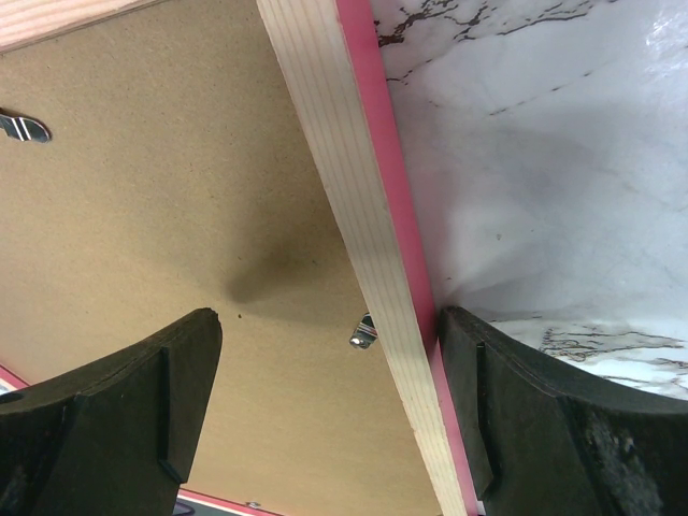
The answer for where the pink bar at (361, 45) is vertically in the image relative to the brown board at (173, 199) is up.
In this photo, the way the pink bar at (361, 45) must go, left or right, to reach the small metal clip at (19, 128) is left.
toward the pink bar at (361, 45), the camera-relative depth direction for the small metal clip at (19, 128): closer
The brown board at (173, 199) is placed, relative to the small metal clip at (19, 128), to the right in this shot.
